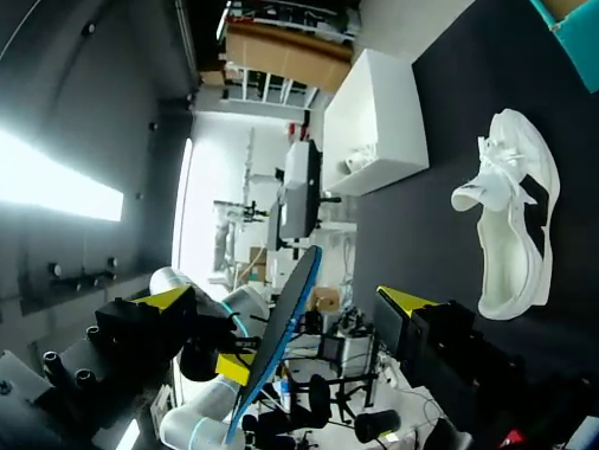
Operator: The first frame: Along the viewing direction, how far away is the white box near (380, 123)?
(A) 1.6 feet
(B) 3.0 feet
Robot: A
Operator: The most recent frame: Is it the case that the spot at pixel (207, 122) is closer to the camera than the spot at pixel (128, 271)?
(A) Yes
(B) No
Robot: B
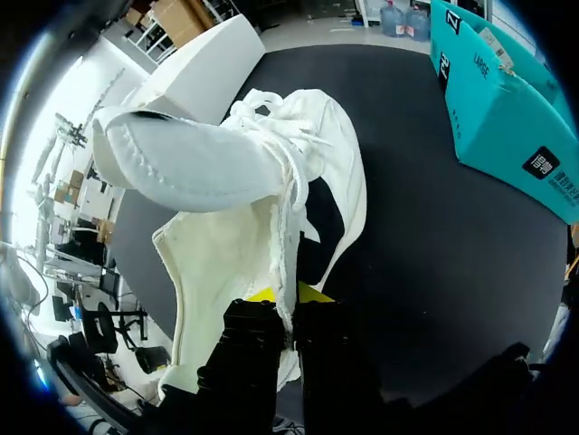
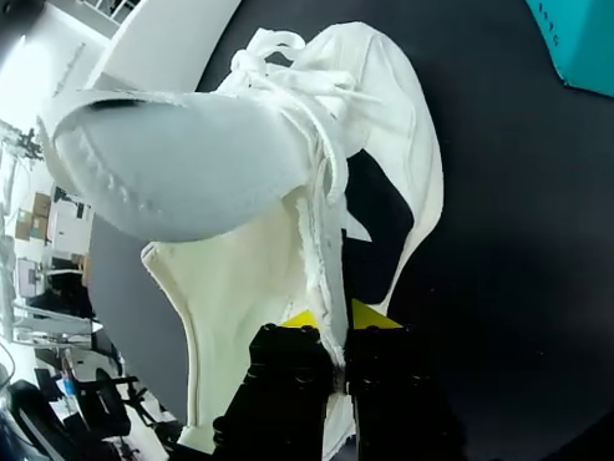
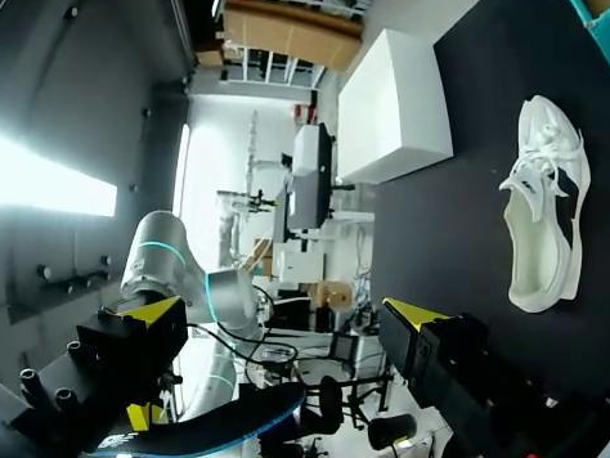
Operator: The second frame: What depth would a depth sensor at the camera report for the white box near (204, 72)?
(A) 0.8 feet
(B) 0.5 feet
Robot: A
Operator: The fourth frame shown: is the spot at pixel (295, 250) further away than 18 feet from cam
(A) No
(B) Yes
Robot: A
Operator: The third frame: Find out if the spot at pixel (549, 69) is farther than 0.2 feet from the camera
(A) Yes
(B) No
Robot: A
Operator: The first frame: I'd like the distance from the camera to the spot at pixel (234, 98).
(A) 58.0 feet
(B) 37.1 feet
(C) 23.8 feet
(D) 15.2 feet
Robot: D
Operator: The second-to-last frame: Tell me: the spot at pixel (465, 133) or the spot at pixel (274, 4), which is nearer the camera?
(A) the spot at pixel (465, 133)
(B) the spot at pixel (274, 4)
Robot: A
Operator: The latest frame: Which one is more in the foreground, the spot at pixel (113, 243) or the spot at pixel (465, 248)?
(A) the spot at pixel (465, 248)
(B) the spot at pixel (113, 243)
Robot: A
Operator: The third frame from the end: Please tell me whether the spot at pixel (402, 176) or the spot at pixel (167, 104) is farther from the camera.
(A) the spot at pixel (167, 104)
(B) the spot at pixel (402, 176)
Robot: A
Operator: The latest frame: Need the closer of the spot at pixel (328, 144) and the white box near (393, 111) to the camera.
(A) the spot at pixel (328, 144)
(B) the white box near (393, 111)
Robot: B
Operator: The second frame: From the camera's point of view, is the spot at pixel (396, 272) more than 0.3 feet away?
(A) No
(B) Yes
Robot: B
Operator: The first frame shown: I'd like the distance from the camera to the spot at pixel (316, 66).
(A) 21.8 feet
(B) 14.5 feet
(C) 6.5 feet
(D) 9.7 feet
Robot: D
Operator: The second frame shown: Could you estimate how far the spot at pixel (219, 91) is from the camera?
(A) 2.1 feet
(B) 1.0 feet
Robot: B
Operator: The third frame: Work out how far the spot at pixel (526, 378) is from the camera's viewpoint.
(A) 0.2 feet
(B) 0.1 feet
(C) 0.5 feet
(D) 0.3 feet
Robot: D
